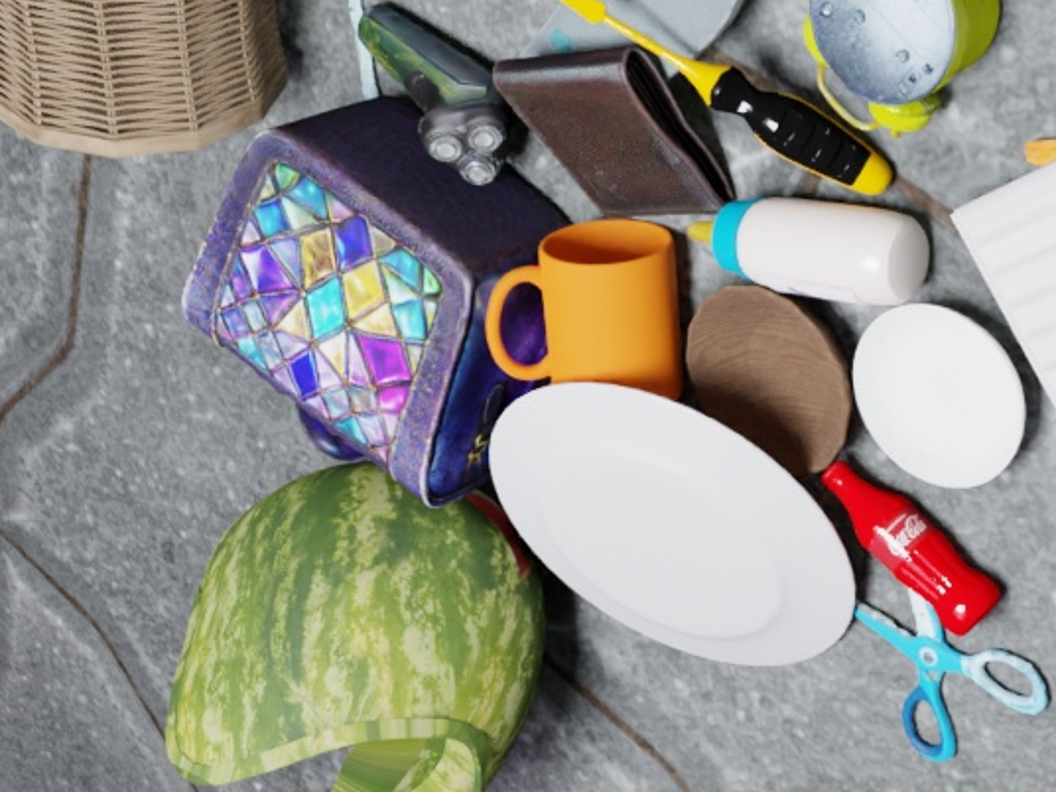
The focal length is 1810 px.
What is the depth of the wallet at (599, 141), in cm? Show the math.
Edges: (496, 64), (733, 197)
Real size ~ 15.1 cm
Size in pixels = sqrt((733 - 496)**2 + (197 - 64)**2) = 272 px
Distance = focal length * real size / size in pixels = 1810 * 15.1 / 272 = 100.5 cm
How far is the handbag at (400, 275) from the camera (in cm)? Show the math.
Edges: (211, 231), (530, 386)
Real size ~ 22.1 cm
Size in pixels = sqrt((530 - 211)**2 + (386 - 231)**2) = 355 px
Distance = focal length * real size / size in pixels = 1810 * 22.1 / 355 = 112.7 cm
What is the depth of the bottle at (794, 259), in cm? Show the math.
Edges: (687, 233), (930, 262)
Real size ~ 13.2 cm
Size in pixels = sqrt((930 - 687)**2 + (262 - 233)**2) = 245 px
Distance = focal length * real size / size in pixels = 1810 * 13.2 / 245 = 97.5 cm
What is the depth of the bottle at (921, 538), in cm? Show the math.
Edges: (830, 466), (984, 618)
Real size ~ 12.1 cm
Size in pixels = sqrt((984 - 830)**2 + (618 - 466)**2) = 216 px
Distance = focal length * real size / size in pixels = 1810 * 12.1 / 216 = 101.4 cm
